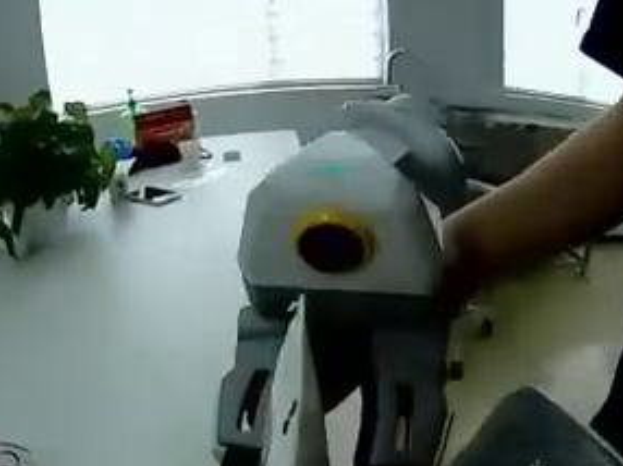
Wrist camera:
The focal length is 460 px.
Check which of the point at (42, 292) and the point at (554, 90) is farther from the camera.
point at (554, 90)
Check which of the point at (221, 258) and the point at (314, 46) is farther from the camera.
point at (314, 46)
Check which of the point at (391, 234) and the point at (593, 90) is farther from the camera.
point at (593, 90)
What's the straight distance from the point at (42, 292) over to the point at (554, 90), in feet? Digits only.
9.1
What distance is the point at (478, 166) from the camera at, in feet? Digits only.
7.4
